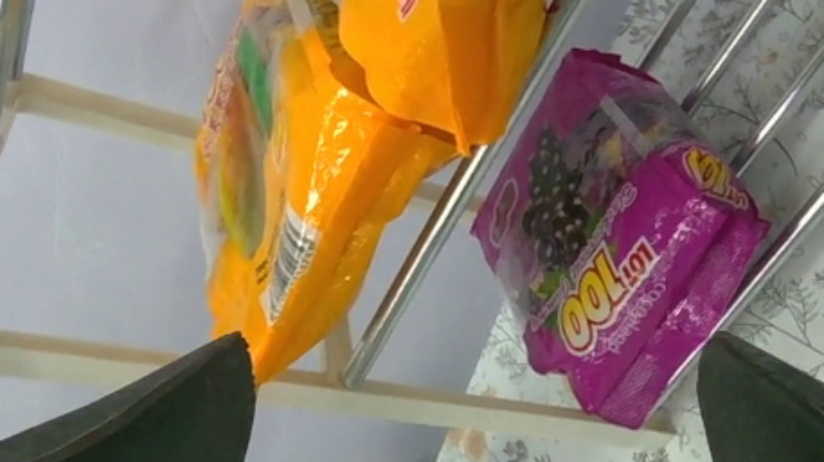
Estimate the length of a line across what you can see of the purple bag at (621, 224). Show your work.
True size ≈ 14.5 cm
Edge pixels: (538, 370), (685, 114)
Size in pixels = √((685 − 538)² + (370 − 114)²) = 295 px
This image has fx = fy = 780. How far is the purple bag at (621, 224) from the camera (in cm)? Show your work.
Depth = focal length × true size ÷ size in pixels = 780 × 14.5 ÷ 295 = 38.3 cm
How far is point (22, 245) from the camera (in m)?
0.522
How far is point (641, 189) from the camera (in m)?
0.350
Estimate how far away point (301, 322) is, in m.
0.279
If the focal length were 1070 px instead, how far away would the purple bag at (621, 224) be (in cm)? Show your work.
Depth = focal length × true size ÷ size in pixels = 1070 × 14.5 ÷ 295 = 52.6 cm
